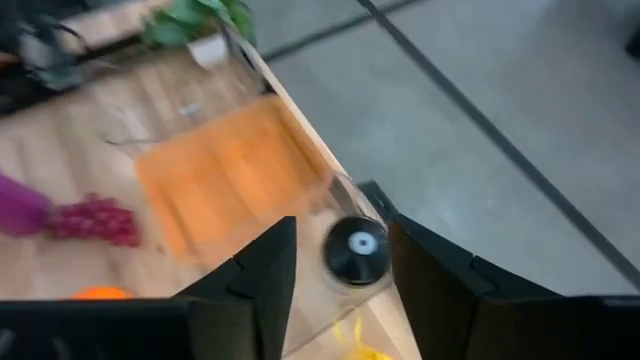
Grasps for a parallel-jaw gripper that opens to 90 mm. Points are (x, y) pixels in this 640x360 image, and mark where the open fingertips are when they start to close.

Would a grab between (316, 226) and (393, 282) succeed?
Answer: Yes

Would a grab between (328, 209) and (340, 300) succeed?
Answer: No

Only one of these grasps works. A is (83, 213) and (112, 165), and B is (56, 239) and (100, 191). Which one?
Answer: B

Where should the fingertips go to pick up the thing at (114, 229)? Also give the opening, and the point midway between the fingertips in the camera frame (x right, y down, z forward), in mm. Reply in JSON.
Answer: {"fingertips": [[86, 249], [114, 195]], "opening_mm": 88, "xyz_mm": [-329, 67, 490]}

